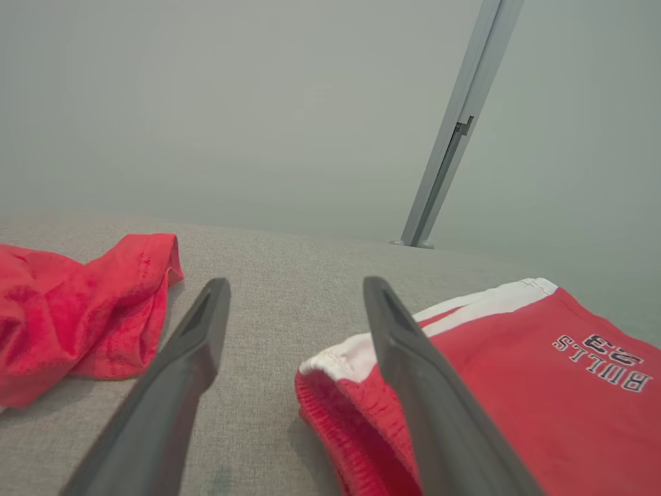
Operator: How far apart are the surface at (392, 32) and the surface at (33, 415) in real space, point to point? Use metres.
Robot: Estimated: 0.643 meters.
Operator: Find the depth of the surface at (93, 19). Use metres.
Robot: I'd say 0.480 meters.
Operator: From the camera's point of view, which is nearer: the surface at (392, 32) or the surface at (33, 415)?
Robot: I'd say the surface at (33, 415).
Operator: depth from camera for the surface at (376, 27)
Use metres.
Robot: 0.553 meters.
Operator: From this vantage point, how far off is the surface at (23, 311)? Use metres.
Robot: That's 0.142 meters.
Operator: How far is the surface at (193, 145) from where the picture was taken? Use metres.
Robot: Approximately 0.592 meters.
